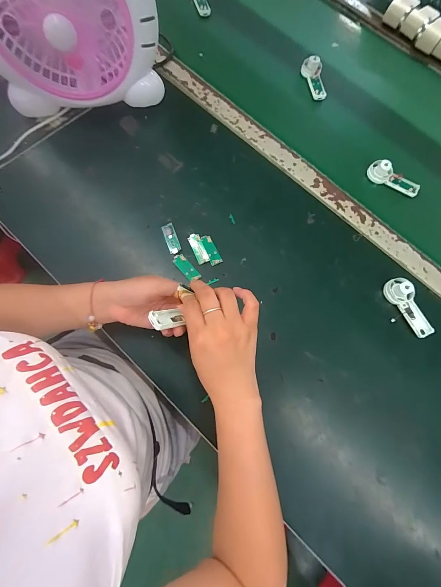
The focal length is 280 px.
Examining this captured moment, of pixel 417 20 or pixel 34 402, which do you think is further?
pixel 417 20

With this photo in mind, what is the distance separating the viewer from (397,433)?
38.3 centimetres

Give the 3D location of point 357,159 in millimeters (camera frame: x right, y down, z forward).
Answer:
(256, -251, 517)

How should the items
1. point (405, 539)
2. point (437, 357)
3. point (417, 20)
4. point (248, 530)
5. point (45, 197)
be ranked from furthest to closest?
point (417, 20)
point (45, 197)
point (437, 357)
point (405, 539)
point (248, 530)

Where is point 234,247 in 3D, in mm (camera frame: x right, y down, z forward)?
(23, -73, 445)

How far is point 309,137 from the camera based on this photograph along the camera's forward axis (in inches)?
22.32

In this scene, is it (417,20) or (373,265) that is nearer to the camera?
(373,265)

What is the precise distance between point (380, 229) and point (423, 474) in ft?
1.193

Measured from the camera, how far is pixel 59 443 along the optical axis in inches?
8.43

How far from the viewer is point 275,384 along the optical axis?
39.9 centimetres

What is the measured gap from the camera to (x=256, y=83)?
1.946ft

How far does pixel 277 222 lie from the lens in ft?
1.512

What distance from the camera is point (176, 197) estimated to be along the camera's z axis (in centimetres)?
46.3

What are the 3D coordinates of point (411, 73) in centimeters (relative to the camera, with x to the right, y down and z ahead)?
(41.6, -48.2, 60.6)

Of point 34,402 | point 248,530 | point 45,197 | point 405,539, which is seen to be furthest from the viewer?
point 45,197

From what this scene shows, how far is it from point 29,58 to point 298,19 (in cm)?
63.9

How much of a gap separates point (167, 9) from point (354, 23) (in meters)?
0.435

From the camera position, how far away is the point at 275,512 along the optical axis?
28.5 centimetres

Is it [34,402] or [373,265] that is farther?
[373,265]

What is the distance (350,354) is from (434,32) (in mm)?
693

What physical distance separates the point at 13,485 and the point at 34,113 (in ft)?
1.807

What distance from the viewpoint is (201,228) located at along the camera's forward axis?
1.465ft

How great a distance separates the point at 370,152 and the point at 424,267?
0.756 ft
